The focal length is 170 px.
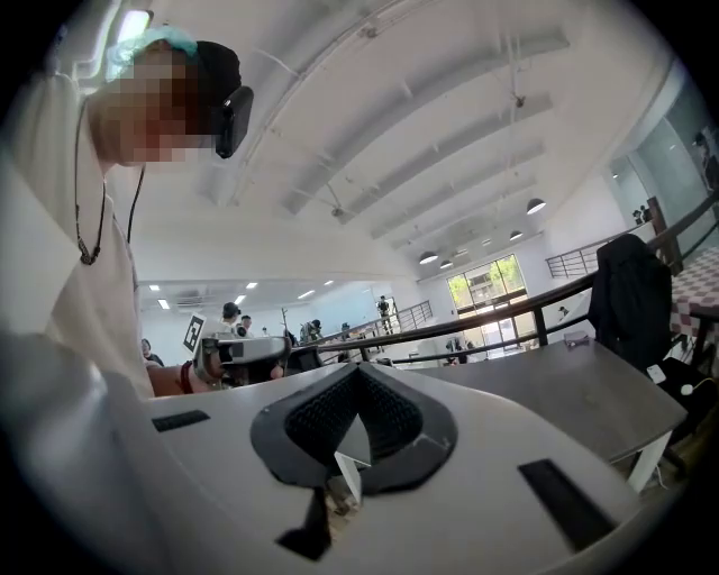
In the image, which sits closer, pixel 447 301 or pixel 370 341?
pixel 370 341

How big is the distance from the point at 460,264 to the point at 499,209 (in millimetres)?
2475

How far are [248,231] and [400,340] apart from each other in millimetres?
2765

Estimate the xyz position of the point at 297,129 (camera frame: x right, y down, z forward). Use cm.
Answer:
(-82.3, -197.5, 169.6)

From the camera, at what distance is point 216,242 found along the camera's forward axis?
6.640 ft

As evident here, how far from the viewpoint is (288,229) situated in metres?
3.048

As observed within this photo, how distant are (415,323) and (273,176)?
572.3cm

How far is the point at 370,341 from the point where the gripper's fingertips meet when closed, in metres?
1.471

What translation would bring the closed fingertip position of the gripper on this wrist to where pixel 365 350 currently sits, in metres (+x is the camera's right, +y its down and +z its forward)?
(0.056, 0.603, 1.424)

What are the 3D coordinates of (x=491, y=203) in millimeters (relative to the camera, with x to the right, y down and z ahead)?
(3955, -2342, 4120)

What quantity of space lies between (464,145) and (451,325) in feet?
10.872

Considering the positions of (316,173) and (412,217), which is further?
(412,217)

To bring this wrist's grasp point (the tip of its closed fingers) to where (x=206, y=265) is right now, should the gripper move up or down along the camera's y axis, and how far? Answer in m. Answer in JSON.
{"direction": "up", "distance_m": 0.268}

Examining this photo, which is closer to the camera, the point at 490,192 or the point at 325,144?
the point at 325,144

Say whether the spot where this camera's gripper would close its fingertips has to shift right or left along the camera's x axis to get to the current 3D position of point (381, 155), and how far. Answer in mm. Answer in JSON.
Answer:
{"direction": "right", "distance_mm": 377}

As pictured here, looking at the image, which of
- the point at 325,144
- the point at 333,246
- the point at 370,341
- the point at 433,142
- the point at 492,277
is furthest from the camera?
the point at 492,277

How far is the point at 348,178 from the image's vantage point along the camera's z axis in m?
2.432

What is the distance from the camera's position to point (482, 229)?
17.911 ft

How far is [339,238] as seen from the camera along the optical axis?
4.112 meters

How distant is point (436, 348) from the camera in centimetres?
635.4

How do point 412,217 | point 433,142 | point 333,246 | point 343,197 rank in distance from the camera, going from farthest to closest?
point 412,217 → point 333,246 → point 343,197 → point 433,142

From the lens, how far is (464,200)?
410.9 centimetres

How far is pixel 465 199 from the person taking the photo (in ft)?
13.256

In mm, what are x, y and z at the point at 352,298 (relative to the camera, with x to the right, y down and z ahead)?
(-292, 595, 5952)

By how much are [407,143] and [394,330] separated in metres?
4.989

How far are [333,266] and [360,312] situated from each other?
8.123 ft

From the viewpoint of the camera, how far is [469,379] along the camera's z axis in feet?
2.428
